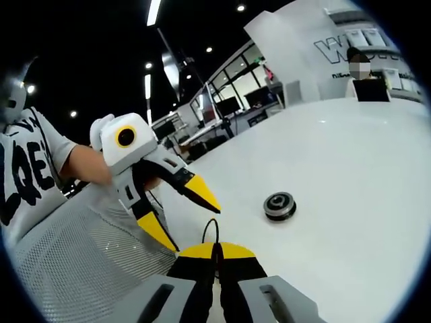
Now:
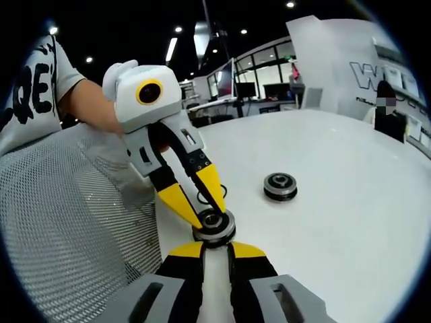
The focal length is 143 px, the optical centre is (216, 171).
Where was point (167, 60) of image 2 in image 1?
[147, 98]
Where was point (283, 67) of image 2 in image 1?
[256, 72]
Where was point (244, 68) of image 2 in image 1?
[220, 85]
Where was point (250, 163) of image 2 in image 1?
[248, 187]
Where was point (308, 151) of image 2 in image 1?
[300, 155]
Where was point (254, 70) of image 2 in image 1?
[231, 83]
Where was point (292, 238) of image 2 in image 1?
[299, 252]
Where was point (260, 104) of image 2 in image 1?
[246, 116]
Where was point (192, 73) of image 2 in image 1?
[174, 104]
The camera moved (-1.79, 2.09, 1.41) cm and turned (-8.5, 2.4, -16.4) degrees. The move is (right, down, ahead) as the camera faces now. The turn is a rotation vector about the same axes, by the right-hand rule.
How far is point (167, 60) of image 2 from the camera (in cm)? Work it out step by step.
Match in image 1: (147, 98)
Lens distortion: too large to triangulate
Estimated depth ≈ 248.9 cm
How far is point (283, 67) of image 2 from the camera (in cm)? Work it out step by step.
Match in image 1: (256, 72)
Lens distortion: too large to triangulate
Estimated depth ≈ 236.2 cm
